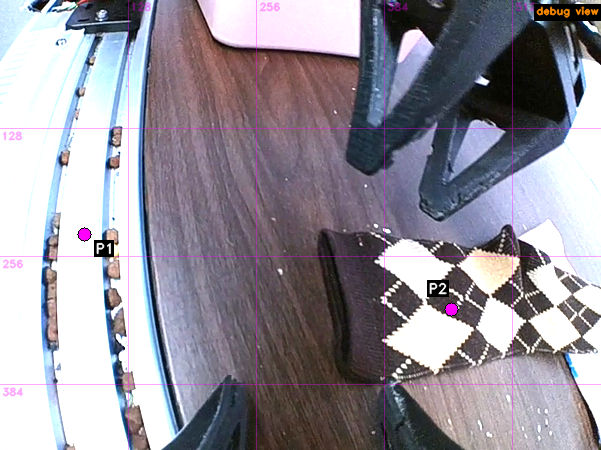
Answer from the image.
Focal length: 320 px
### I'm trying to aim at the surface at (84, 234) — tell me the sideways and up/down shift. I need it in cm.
Left by 10.1 centimeters / up by 3.4 centimeters.

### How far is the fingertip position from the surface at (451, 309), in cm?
10.1 centimeters.

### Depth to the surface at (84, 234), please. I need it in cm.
12.0 centimeters.

